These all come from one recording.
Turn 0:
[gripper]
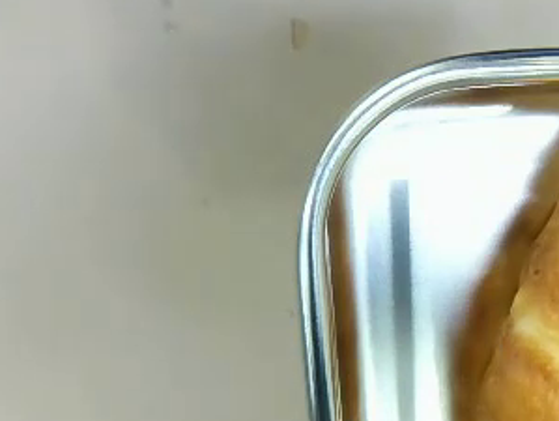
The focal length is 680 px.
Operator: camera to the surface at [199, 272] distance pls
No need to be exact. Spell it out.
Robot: thirty-one centimetres
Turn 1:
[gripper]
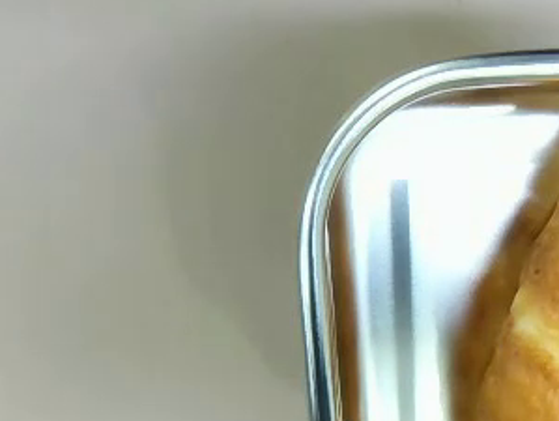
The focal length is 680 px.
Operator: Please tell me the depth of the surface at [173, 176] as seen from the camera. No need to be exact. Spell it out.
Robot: twenty-two centimetres
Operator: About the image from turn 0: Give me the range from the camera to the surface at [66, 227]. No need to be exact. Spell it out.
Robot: thirty centimetres
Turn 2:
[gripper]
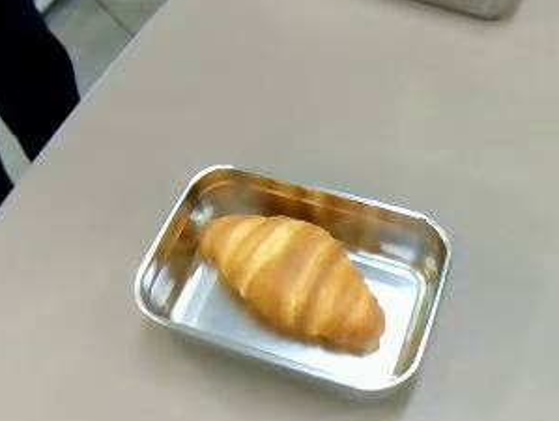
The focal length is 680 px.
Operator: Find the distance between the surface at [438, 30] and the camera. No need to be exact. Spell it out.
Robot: sixty-two centimetres
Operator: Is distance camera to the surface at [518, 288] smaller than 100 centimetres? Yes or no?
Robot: yes
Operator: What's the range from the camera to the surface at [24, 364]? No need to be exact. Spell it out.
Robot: forty-six centimetres
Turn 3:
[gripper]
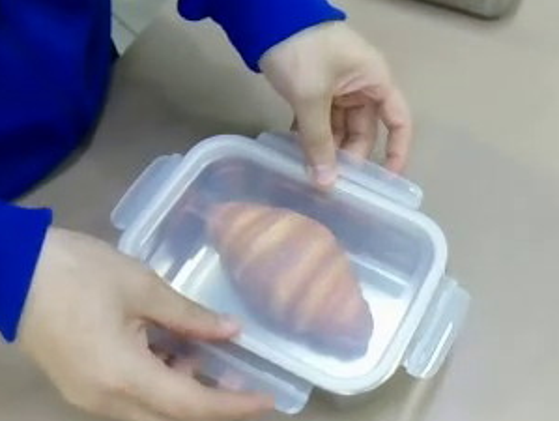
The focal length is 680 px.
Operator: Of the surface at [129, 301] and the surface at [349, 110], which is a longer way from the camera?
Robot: the surface at [349, 110]
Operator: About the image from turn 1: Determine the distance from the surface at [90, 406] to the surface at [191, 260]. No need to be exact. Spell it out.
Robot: seven centimetres
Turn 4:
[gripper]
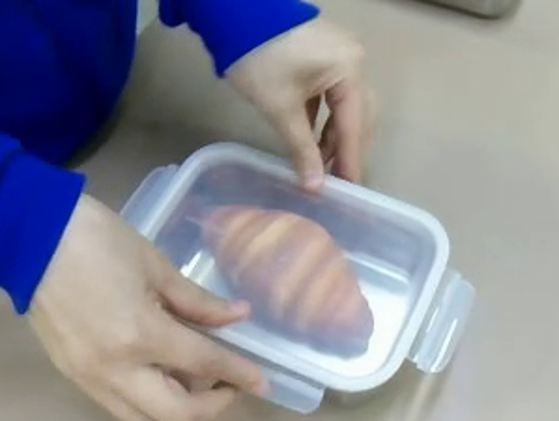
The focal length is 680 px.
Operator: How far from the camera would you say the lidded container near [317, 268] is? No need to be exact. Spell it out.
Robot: forty-one centimetres
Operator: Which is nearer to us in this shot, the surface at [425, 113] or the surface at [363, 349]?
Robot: the surface at [363, 349]
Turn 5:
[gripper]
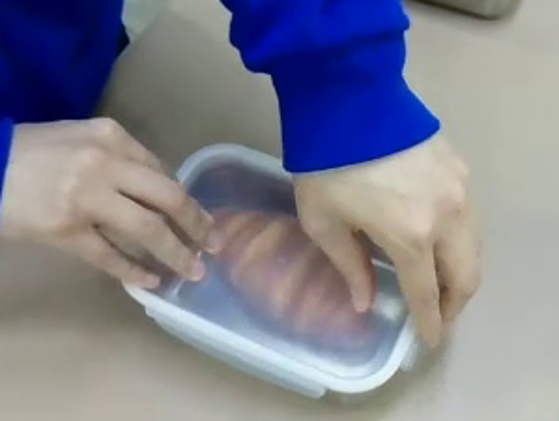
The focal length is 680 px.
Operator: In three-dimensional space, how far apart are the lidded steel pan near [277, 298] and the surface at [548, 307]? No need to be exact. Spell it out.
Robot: nineteen centimetres
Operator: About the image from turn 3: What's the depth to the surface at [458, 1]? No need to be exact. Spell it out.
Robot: sixty-two centimetres
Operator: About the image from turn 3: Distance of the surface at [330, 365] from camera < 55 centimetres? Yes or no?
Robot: yes
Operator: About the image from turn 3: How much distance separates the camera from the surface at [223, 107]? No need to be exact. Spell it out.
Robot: fifty-eight centimetres
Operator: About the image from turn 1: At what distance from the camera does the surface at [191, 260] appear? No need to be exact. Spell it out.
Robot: twenty-three centimetres
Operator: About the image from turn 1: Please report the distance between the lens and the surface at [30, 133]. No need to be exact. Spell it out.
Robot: twenty-two centimetres
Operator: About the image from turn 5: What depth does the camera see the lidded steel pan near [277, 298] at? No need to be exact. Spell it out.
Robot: forty-three centimetres
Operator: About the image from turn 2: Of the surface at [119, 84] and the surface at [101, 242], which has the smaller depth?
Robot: the surface at [101, 242]
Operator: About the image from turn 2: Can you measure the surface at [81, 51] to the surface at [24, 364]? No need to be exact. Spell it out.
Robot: one hundred sixty-six centimetres
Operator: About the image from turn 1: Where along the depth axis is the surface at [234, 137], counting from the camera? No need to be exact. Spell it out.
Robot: twenty-two centimetres
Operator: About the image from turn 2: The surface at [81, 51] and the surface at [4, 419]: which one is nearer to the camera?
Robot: the surface at [4, 419]
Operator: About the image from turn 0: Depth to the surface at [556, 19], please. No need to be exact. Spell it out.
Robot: thirty centimetres
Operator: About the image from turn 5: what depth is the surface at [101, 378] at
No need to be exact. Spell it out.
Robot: forty-five centimetres
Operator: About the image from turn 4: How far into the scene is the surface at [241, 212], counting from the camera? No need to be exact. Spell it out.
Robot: forty-five centimetres
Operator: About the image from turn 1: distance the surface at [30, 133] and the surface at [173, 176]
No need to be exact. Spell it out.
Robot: five centimetres
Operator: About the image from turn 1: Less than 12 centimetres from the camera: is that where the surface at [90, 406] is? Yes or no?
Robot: no
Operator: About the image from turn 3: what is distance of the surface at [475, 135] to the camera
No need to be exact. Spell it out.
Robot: fifty-four centimetres
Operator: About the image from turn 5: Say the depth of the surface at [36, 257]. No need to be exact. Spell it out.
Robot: fifty-one centimetres
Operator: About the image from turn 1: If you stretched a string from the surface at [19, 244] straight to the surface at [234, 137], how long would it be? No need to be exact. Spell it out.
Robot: eight centimetres
